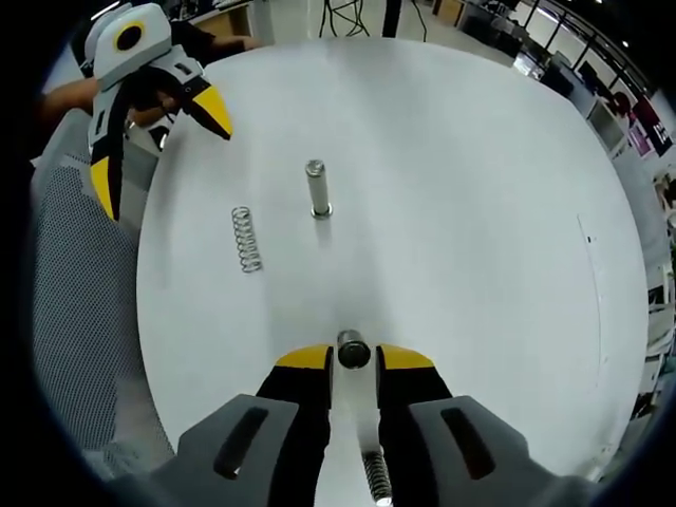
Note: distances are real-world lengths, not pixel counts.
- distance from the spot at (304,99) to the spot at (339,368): 0.279 meters
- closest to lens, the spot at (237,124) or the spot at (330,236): the spot at (330,236)
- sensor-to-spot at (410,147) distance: 0.203 meters
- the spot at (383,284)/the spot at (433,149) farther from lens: the spot at (433,149)
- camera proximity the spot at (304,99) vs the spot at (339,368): the spot at (339,368)
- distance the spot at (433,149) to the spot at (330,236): 0.143 meters
